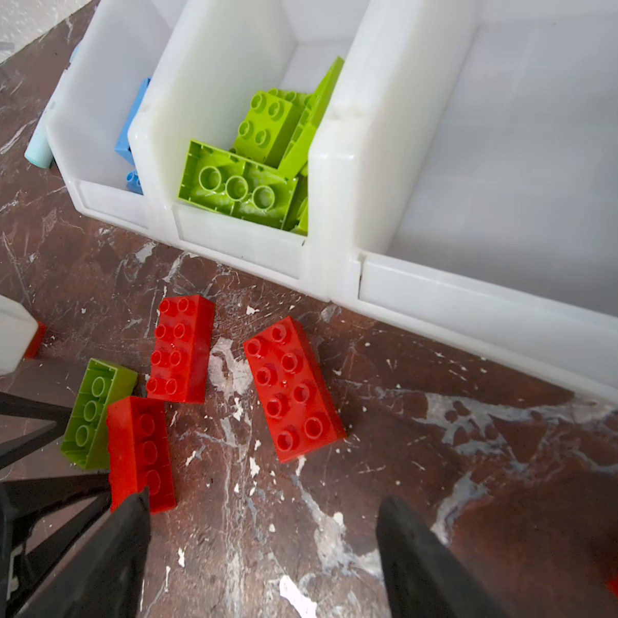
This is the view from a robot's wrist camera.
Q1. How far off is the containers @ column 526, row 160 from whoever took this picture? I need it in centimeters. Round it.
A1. The containers @ column 526, row 160 sits about 17cm away.

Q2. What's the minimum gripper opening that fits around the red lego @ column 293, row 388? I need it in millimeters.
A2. Around 35mm across.

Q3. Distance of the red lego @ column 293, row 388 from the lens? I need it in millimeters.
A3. That's 172mm.

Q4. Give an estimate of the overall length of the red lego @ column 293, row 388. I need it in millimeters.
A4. That's around 63mm.

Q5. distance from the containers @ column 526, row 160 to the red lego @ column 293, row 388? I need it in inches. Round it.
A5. I get 6in.

